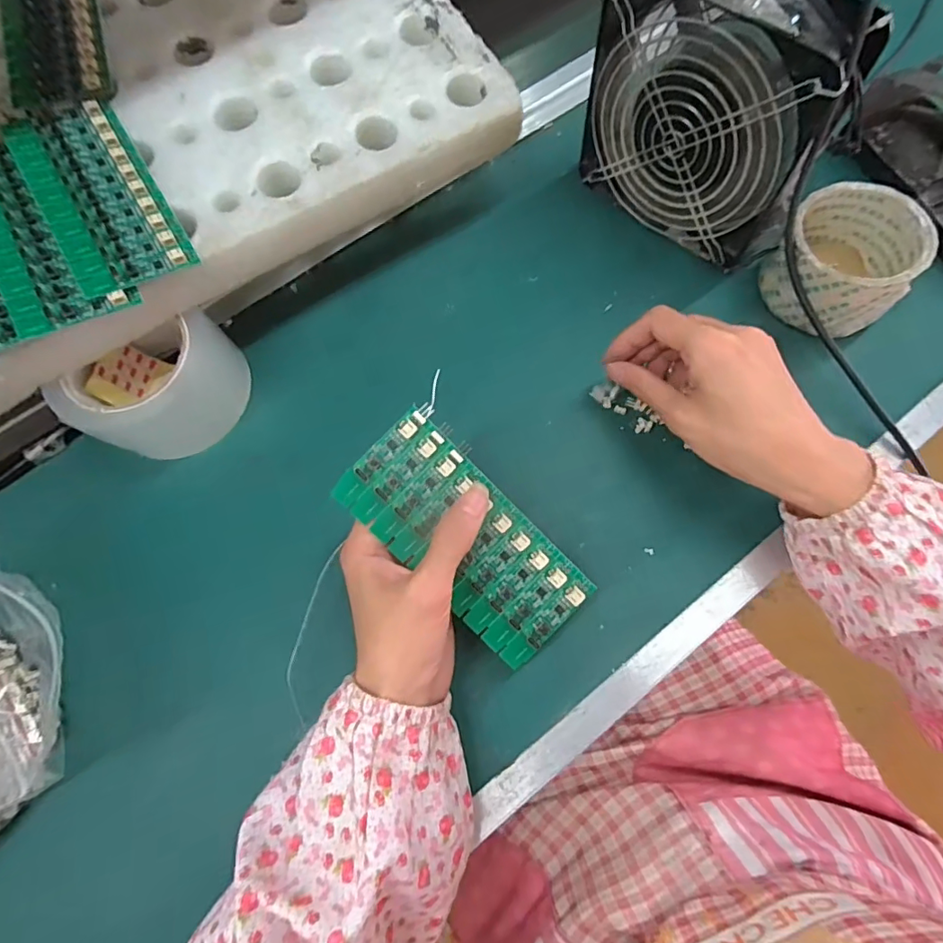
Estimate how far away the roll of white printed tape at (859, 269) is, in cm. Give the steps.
Edge pixels: (894, 188), (799, 331)
Real size ≈ 11.6 cm
Size in the image = sqrt((894 - 799)^2 + (331 - 188)^2) = 172 px
Focal length ≈ 510 px
Depth = focal length * real size / size in the image = 510 * 11.6 / 172 = 34.4 cm
